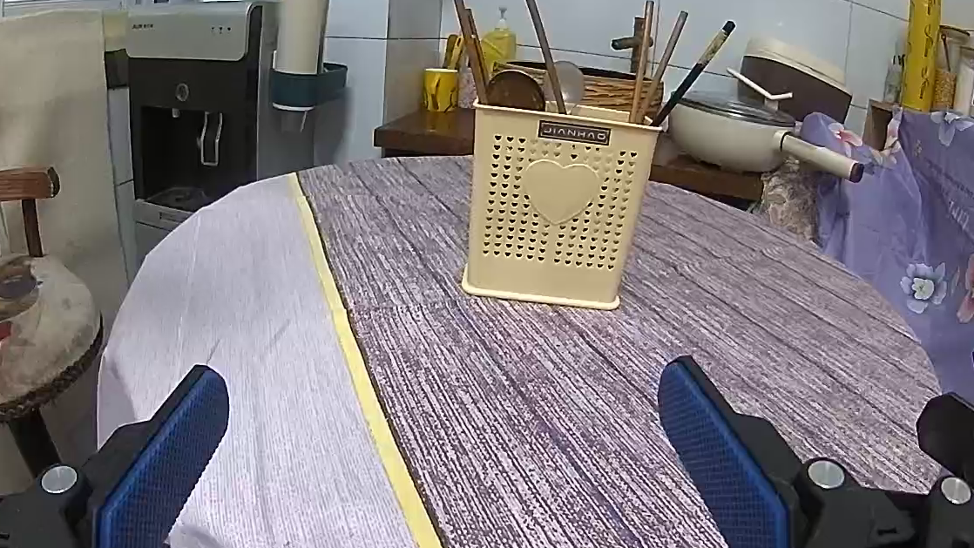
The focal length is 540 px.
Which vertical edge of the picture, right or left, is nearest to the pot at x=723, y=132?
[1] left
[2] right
2
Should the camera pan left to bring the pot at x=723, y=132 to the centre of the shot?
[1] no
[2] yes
1
